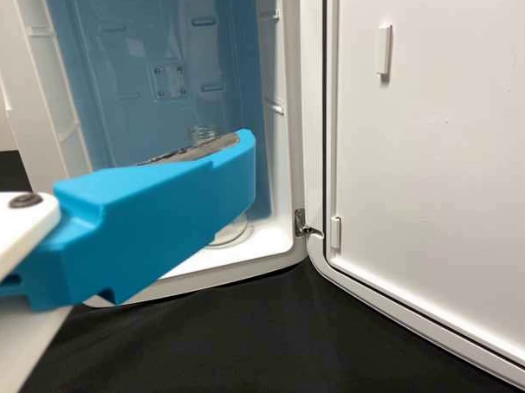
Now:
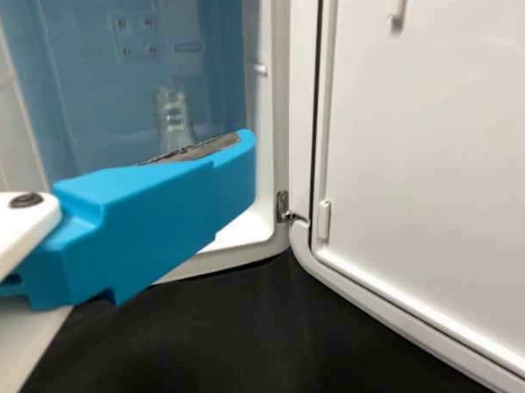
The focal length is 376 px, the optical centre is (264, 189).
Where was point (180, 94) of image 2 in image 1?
[211, 132]
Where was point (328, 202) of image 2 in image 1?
[339, 217]
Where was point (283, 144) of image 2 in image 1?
[299, 170]
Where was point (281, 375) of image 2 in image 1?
[305, 362]
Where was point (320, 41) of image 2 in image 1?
[325, 88]
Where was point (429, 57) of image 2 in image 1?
[411, 102]
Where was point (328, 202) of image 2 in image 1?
[339, 218]
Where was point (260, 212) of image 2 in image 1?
[280, 227]
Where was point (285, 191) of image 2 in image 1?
[302, 209]
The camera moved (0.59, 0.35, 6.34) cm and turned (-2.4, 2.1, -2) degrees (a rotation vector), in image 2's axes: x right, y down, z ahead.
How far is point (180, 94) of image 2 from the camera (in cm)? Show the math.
Match in image 1: (211, 132)
Lens distortion: small
With the camera's turn undone = (211, 132) rotated by (2.4, -2.1, 2) degrees = (199, 113)
Parallax in x = 199 - 180 = 19 px
Pixels from centre = 199 - 264 = -65 px
Depth = (focal length * move right - pixels from centre * move ahead) / parallax = (376 * 0.59 - (-65) * 6.34) / 19 = (221.84 - (-412.1)) / 19 = 633.94 / 19 = 33.4 cm
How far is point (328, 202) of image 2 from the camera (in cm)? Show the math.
Match in image 1: (339, 217)
Lens distortion: small
With the camera's turn undone = (339, 217) rotated by (2.4, -2.1, 2) degrees = (324, 203)
Parallax in x = 324 - 328 = -4 px, too small to triangulate
Depth by eye: about 31.5 cm
